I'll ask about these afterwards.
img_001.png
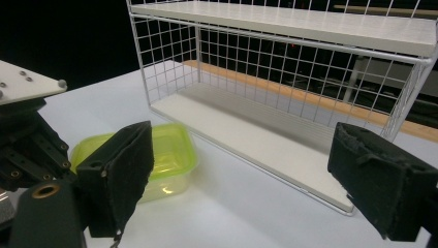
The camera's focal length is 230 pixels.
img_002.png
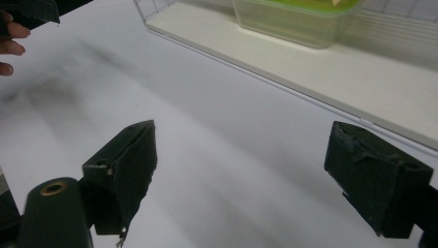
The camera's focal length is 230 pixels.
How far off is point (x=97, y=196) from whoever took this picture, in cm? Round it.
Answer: The distance from the camera to point (x=97, y=196) is 7cm.
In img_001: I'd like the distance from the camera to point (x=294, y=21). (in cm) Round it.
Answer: Point (x=294, y=21) is at a depth of 26cm.
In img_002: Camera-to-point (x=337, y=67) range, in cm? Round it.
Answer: In camera coordinates, point (x=337, y=67) has a depth of 22cm.
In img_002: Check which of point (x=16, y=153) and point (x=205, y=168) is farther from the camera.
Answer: Comparing point (x=205, y=168) and point (x=16, y=153), the more distant object is point (x=16, y=153).
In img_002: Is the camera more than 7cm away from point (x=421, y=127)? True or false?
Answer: True.
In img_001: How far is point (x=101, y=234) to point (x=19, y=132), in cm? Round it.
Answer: The real-world distance between point (x=101, y=234) and point (x=19, y=132) is approximately 20cm.
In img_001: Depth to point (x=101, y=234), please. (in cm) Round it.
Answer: The image puts point (x=101, y=234) at a depth of 7cm.
